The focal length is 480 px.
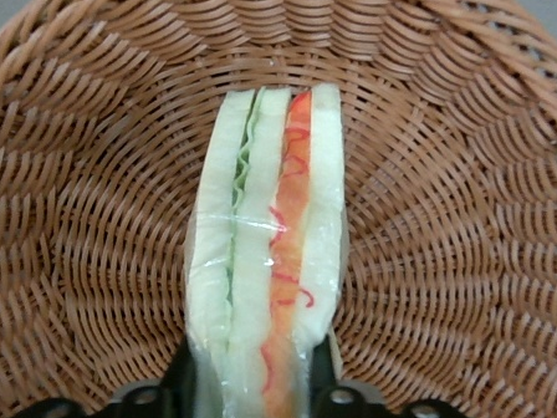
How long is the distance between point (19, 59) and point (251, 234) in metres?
0.11

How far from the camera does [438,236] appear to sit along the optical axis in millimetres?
223

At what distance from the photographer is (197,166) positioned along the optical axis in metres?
0.22

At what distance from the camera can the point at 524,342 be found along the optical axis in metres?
0.22

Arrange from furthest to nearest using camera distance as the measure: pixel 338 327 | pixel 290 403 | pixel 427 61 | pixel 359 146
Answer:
pixel 338 327 → pixel 359 146 → pixel 427 61 → pixel 290 403

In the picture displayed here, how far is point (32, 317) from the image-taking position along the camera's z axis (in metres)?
0.24

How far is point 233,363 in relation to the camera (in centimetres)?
13.7

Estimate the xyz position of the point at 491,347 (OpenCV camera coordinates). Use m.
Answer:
(0.105, 0.068, 0.234)

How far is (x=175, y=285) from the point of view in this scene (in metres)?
0.24

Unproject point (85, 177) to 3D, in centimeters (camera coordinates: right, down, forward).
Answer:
(-9.0, -1.5, 22.7)

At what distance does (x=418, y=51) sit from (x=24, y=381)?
22.8cm

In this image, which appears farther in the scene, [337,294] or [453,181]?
[453,181]

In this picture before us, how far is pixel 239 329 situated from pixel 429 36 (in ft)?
0.41

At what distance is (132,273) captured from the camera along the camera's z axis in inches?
9.28

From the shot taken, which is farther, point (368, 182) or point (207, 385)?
point (368, 182)

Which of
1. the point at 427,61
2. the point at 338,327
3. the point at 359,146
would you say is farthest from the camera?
the point at 338,327

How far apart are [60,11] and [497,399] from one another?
246 mm

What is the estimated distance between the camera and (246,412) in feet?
0.44

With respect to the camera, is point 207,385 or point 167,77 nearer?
point 207,385

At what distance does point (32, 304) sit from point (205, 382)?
0.456 feet

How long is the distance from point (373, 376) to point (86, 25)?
0.667 feet

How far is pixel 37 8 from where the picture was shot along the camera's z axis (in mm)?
168

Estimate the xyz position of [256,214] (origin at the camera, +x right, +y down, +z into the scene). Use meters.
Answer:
(-0.007, 0.002, 0.150)
